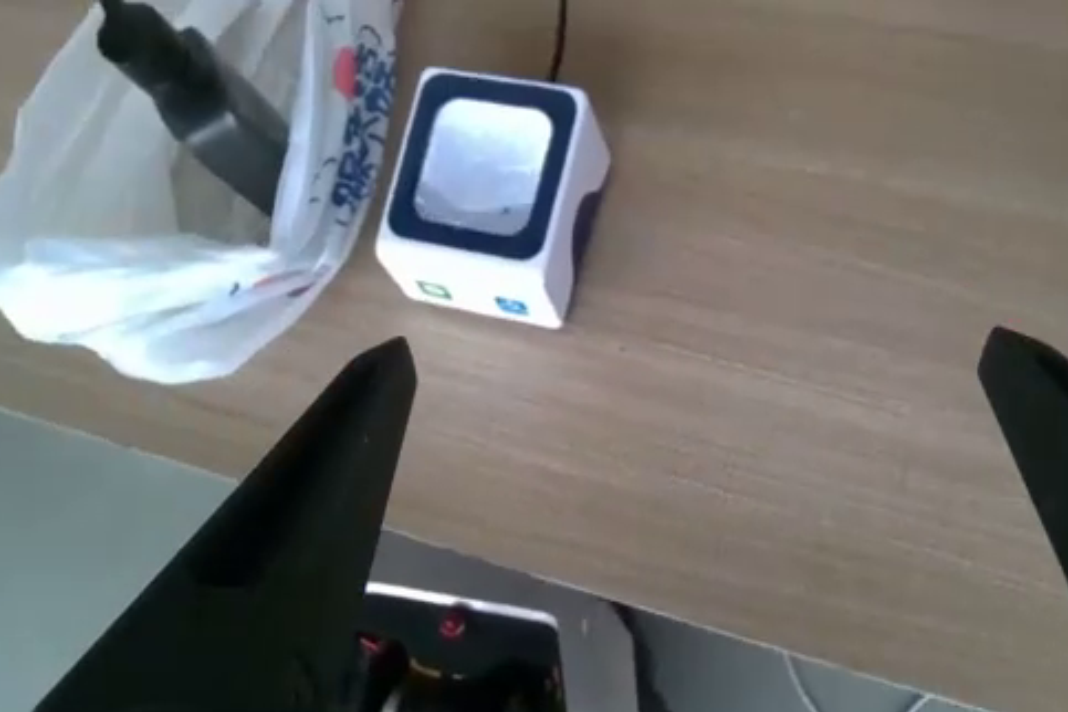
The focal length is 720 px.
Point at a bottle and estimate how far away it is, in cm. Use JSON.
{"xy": [222, 118], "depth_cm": 35.5}
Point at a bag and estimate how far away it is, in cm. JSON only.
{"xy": [129, 262], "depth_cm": 34.7}
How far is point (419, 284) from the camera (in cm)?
39.7
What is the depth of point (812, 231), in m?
0.42
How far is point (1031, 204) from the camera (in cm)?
40.9
